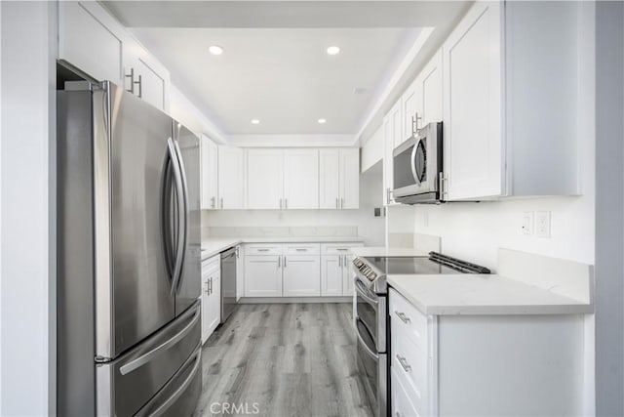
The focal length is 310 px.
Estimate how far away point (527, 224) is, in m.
1.470
